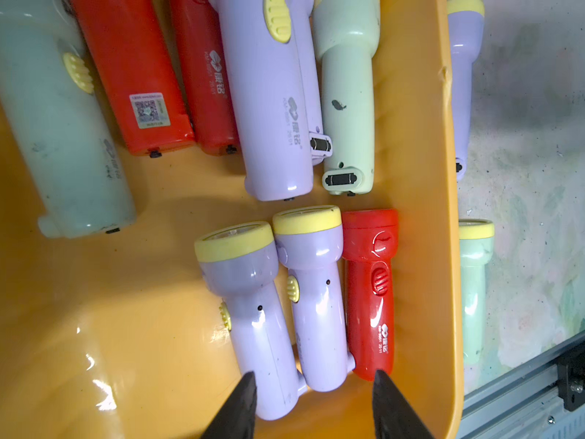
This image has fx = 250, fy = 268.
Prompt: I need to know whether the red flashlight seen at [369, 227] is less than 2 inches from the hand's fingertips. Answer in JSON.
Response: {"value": false}

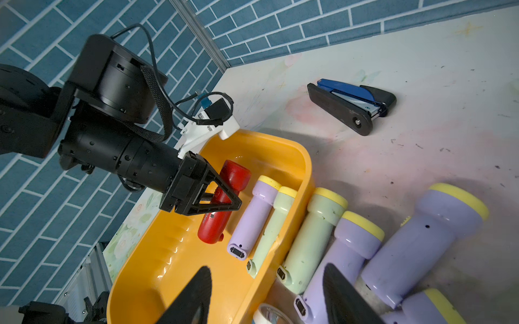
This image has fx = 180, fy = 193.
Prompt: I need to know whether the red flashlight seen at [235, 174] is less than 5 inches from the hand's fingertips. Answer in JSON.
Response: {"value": false}

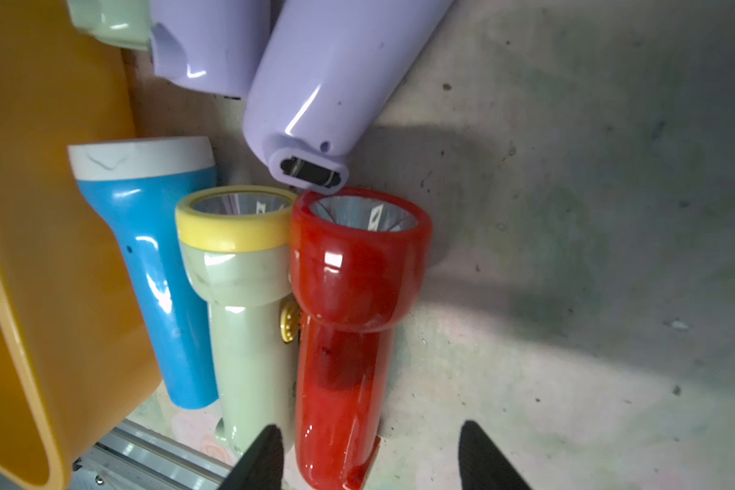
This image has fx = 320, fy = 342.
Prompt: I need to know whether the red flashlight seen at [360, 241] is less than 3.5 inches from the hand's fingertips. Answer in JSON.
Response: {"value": true}

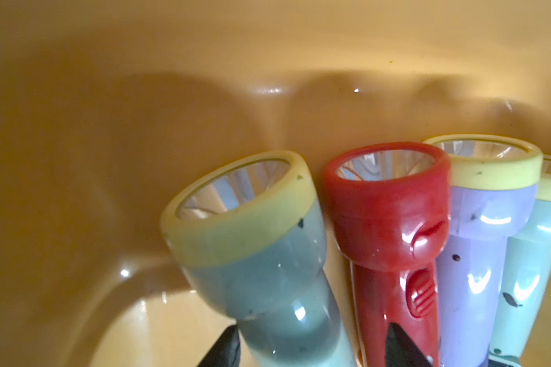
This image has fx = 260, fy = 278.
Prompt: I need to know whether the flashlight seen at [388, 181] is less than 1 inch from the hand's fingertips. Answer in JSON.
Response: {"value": false}

